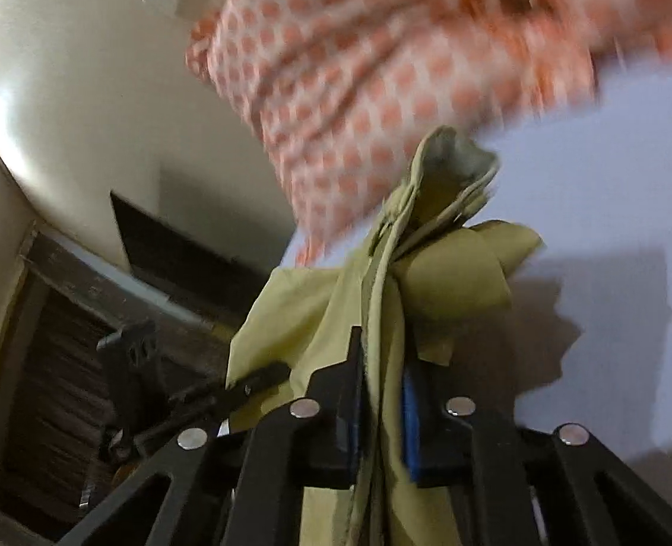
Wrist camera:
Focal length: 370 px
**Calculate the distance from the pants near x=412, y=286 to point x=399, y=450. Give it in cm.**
5.0cm

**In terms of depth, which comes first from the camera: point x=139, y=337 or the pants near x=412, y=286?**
the pants near x=412, y=286

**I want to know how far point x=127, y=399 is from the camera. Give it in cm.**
24.3cm

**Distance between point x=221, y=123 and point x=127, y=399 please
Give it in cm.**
65.7cm

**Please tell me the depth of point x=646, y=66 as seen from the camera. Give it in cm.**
14.9cm

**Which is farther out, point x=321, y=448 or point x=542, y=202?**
point x=542, y=202

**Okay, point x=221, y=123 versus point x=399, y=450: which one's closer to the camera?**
point x=399, y=450

